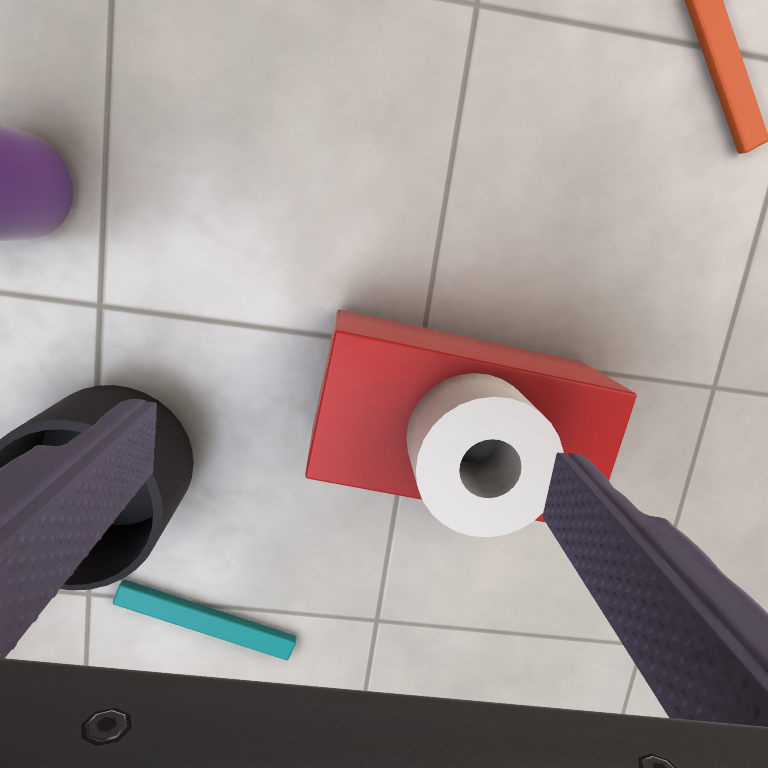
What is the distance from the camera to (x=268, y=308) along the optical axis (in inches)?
17.05

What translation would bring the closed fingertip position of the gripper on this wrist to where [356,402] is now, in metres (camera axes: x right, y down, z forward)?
(-0.007, -0.015, 0.153)

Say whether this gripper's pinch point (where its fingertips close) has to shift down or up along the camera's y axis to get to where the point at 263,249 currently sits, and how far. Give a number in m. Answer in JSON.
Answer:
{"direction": "up", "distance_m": 0.115}

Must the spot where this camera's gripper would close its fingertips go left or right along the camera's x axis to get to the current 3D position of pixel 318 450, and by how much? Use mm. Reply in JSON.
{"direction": "left", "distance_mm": 29}

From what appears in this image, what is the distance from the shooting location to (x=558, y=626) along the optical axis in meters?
0.510

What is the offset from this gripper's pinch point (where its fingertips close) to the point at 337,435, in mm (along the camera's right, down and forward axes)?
(-18, 4, 157)

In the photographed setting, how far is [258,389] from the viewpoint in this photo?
0.447 metres

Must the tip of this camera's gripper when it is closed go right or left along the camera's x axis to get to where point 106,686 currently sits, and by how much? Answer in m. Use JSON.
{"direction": "left", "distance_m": 0.021}

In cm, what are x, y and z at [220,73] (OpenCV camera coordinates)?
(-10.2, -19.4, 39.5)

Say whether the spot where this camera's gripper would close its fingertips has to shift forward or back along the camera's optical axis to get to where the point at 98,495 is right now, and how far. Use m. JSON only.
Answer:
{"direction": "back", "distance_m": 0.050}

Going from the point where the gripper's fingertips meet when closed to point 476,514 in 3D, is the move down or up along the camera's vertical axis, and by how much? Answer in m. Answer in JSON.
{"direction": "down", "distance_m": 0.042}

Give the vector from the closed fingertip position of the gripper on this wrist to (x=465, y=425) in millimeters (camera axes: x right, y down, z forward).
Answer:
(49, -5, 108)

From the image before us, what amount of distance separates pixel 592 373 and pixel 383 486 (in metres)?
0.154

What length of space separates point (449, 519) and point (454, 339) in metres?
0.134

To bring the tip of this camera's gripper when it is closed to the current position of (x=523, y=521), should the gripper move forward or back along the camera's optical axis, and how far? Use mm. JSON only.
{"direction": "forward", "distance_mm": 123}

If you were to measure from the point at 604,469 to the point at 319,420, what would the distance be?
0.173m

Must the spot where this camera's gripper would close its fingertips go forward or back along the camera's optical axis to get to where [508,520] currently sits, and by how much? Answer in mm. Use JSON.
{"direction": "forward", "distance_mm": 122}

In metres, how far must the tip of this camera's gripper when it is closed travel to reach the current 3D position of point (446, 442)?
0.116

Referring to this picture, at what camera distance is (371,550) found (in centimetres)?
48.3

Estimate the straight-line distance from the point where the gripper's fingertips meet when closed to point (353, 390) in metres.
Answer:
0.153
